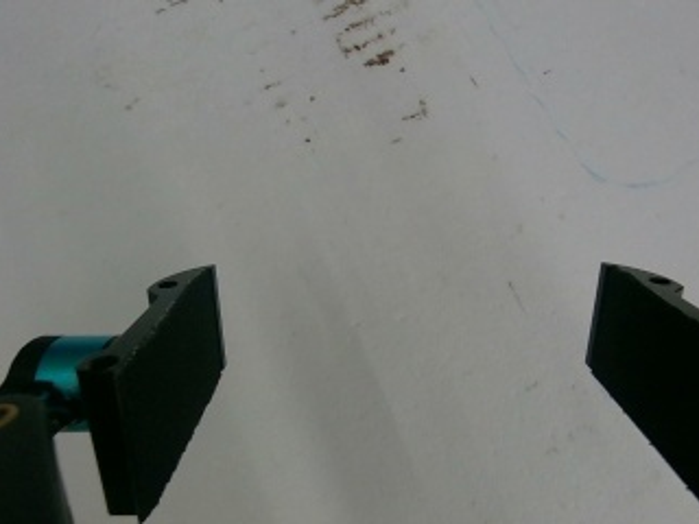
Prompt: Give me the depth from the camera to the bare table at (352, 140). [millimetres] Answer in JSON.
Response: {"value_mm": 223}

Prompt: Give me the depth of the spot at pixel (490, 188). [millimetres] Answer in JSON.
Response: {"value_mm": 223}

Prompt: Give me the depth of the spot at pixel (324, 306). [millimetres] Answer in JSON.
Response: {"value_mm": 206}

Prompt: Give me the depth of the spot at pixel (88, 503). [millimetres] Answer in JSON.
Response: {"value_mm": 184}

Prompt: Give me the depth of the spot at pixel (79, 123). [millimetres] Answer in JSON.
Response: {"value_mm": 215}

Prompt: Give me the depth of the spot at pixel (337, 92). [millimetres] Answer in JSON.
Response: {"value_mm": 228}

